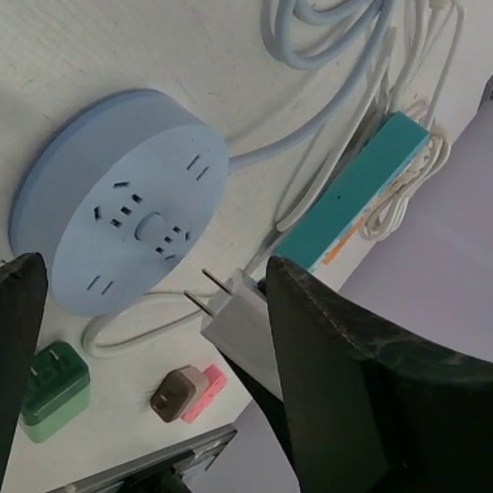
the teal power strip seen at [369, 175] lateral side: right
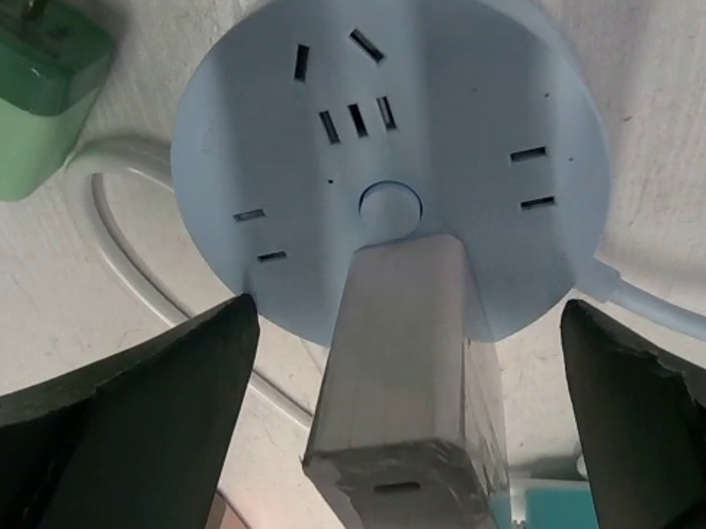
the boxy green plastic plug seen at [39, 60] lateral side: left
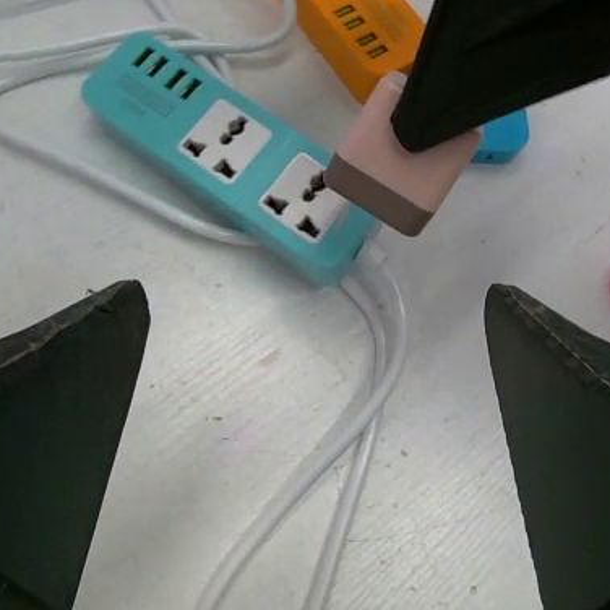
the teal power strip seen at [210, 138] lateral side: left
